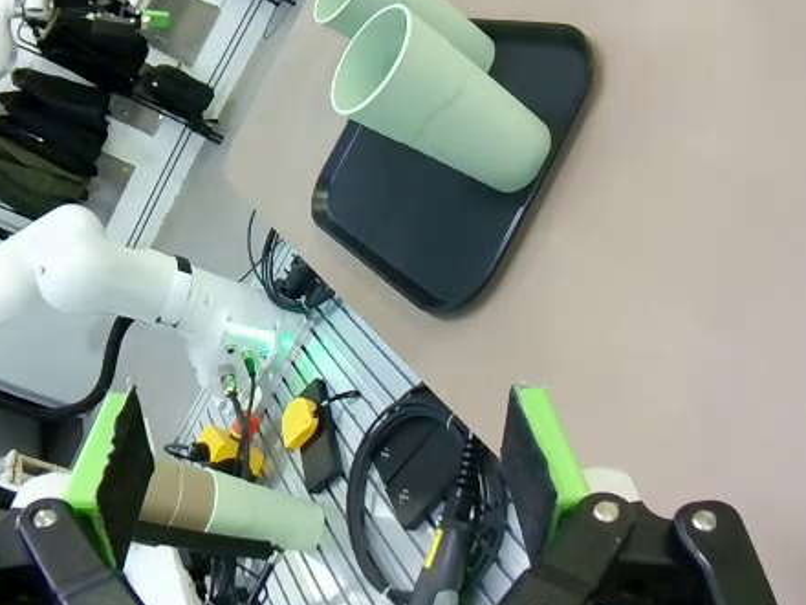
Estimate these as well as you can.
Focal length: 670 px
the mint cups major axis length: 17.2 centimetres
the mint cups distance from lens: 44.2 centimetres
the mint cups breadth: 7.6 centimetres
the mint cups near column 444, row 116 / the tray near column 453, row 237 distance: 14.6 centimetres
